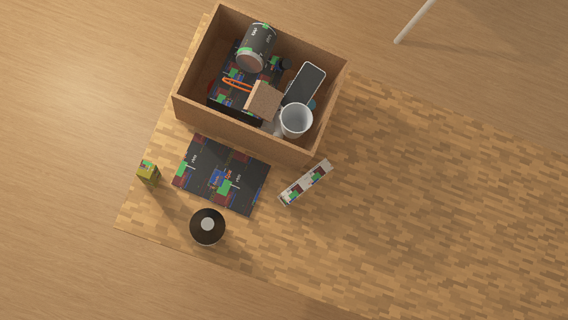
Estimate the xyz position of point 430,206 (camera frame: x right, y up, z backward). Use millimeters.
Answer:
(457, -143, -1586)

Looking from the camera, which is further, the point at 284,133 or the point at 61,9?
the point at 61,9

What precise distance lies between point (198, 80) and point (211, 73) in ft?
0.149

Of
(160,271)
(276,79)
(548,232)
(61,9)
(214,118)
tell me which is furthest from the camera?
(61,9)

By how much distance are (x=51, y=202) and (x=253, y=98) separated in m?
1.174

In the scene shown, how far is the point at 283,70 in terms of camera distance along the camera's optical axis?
1473 millimetres

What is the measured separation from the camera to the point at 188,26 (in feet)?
7.549

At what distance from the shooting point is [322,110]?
148.3cm

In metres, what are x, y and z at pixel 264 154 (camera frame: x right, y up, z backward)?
(-0.059, 0.016, -1.515)

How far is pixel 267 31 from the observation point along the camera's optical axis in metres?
1.362

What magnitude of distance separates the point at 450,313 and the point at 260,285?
0.852m

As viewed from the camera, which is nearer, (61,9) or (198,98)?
(198,98)

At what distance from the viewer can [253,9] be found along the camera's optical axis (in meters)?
2.363

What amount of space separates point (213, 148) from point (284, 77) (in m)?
0.319

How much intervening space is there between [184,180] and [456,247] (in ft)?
2.805

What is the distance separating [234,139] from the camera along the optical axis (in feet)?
4.860

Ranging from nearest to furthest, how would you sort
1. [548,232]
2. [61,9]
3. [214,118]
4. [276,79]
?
[214,118] → [276,79] → [548,232] → [61,9]

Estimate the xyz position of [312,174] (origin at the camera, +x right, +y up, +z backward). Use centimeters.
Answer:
(8.1, -4.1, -145.8)

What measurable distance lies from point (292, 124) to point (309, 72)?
0.149m

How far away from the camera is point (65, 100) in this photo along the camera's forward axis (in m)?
2.158

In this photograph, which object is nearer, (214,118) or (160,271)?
(214,118)

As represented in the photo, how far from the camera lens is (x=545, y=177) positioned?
1.663 metres

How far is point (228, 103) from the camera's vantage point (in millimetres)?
1400
